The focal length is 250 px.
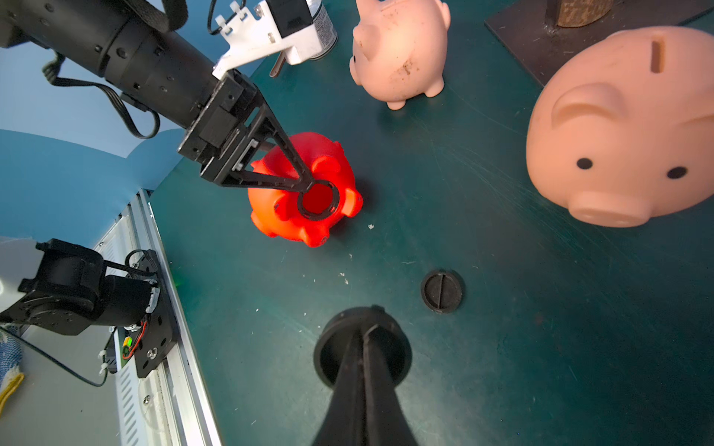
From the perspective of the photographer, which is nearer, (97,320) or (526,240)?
(526,240)

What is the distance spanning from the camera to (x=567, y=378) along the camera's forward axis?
17.6 cm

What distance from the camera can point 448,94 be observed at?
32.4cm

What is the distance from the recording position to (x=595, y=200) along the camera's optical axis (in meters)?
0.157

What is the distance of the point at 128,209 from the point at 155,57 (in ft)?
1.869

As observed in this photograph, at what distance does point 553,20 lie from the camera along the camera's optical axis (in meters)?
0.288

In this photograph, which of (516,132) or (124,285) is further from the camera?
(124,285)

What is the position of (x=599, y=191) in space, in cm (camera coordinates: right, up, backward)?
(15.1, 1.1, -15.5)

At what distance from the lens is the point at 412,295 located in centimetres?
24.1

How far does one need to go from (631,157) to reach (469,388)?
17.9 cm

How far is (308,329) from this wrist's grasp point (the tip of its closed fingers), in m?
0.196

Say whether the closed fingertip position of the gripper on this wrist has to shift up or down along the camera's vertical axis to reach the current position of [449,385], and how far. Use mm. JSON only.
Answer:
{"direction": "down", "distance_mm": 80}

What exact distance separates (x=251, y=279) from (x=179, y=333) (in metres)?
0.133

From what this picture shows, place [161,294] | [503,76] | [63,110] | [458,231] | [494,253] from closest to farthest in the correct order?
1. [494,253]
2. [458,231]
3. [503,76]
4. [161,294]
5. [63,110]

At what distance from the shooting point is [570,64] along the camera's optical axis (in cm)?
17.6

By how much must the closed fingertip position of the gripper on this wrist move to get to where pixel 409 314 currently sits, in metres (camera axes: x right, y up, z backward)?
(0.049, -0.040, -0.140)

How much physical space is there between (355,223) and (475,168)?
144 mm

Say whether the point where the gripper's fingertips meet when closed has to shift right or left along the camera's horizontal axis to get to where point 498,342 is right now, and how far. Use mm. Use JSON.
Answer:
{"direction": "right", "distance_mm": 113}

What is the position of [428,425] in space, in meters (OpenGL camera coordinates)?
(0.057, -0.157, -0.197)

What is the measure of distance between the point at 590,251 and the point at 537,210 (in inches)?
1.84

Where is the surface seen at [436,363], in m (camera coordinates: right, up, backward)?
(0.068, -0.120, -0.211)

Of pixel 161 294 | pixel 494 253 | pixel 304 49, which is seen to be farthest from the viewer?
pixel 161 294

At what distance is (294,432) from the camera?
235 millimetres

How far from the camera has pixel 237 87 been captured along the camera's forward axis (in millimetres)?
184

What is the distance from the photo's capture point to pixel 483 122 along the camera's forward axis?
28.5 cm

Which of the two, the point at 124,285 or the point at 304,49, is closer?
the point at 304,49

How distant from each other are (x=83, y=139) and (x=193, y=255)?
34.0cm
